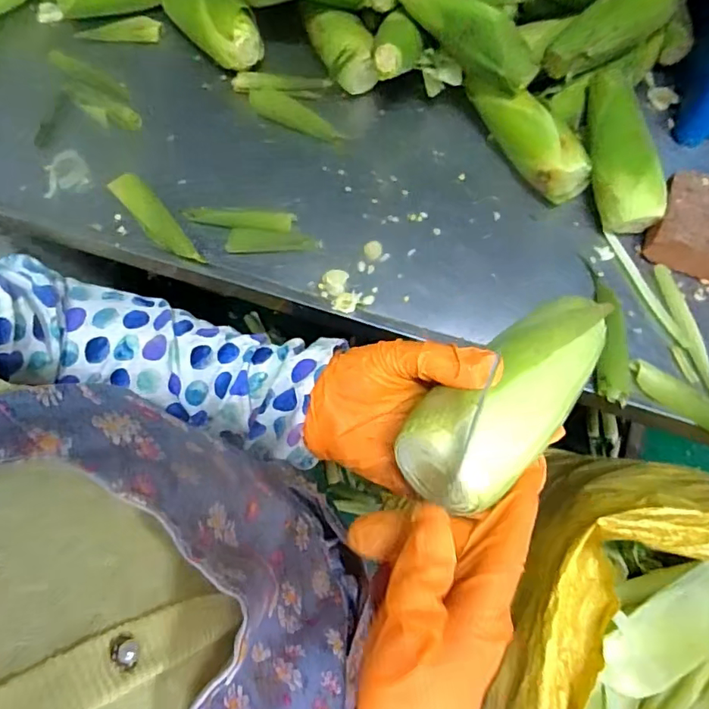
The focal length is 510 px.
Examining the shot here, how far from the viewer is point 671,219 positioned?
60.7 cm

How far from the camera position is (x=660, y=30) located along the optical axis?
0.67m

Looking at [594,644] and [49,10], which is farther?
[49,10]

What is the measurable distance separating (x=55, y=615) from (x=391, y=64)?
0.72 metres

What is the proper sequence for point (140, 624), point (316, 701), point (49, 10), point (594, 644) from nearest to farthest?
point (140, 624) → point (316, 701) → point (594, 644) → point (49, 10)

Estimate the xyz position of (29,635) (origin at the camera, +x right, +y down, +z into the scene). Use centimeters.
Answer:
(-10.8, 9.3, 16.5)

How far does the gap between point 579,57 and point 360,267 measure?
0.36 metres

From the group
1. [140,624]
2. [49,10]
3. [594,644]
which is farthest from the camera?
[49,10]

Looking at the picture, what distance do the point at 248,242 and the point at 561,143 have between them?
412 mm

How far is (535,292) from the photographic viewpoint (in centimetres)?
65.2

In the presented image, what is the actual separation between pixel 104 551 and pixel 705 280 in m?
0.67

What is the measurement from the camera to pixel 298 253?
65.2 cm

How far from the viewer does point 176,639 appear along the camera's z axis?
0.662ft

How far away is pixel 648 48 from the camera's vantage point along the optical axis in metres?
0.68

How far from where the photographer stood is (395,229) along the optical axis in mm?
671

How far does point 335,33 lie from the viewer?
0.71m

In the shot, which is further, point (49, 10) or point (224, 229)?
point (49, 10)

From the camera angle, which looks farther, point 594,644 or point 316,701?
point 594,644

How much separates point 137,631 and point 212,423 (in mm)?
158

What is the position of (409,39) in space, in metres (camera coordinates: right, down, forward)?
(0.069, -0.402, 0.664)

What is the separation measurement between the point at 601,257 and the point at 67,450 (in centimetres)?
62.3

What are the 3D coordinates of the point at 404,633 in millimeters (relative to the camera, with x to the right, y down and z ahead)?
(23, 129, 232)

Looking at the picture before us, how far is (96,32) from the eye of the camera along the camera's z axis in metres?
0.81
